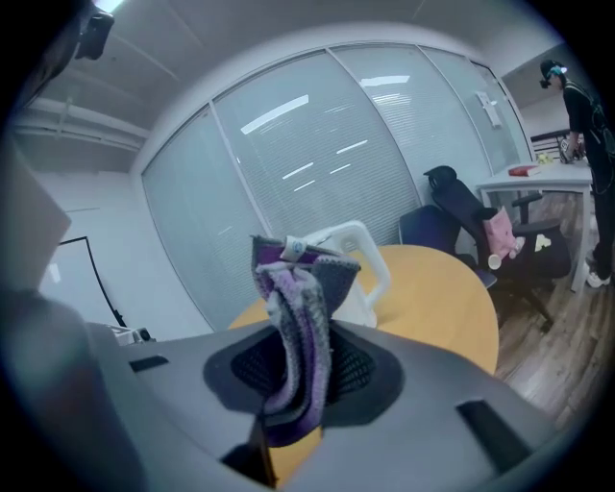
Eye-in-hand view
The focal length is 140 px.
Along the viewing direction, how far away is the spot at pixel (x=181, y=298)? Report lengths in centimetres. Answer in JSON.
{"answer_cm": 107}

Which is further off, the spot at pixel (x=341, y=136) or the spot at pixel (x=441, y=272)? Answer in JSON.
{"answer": "spot at pixel (x=341, y=136)"}

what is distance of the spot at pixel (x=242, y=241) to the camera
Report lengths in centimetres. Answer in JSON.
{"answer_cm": 101}

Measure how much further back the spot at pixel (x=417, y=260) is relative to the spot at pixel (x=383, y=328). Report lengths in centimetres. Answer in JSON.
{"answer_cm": 18}

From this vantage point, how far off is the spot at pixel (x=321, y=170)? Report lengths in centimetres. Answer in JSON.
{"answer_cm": 88}

